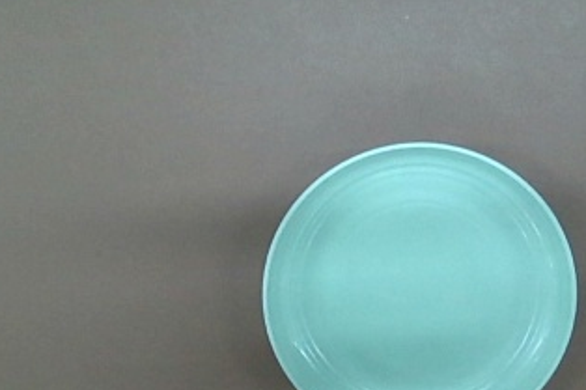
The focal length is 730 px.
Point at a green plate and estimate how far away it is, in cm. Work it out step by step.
Location: (420, 267)
Edges: (264, 294), (575, 294)
Size in the image = 575 - 264 = 311 px
Physical size ≈ 19.6 cm
Distance from the camera = focal length × physical size / size in the image = 730 × 19.6 / 311 = 46.0 cm
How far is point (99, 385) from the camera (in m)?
0.51
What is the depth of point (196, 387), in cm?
50.3
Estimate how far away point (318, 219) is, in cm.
46.2
